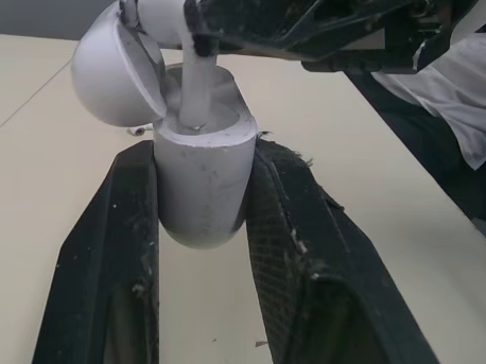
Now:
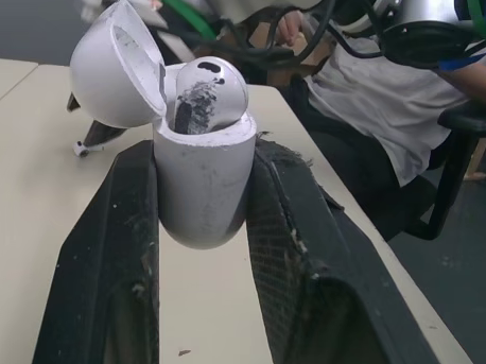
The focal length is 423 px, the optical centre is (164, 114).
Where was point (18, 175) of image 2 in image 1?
[69, 154]
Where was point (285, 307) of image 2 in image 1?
on the gripper
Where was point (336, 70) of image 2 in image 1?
hidden
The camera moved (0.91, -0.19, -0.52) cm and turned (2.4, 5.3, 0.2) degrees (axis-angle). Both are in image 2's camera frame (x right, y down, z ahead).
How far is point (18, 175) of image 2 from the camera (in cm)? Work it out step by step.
Same point in image 1: (69, 154)
Lens distortion: small
With the camera's turn undone = (69, 154) rotated by (-2.4, -5.3, -0.2) degrees = (26, 174)
Shift in x = 26 - 18 = 8 px, too small to triangulate
Depth by eye ≈ 36.4 cm
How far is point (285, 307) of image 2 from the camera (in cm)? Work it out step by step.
Same point in image 1: it moves with the camera, so can't triangulate
Depth by eye ≈ 6.5 cm
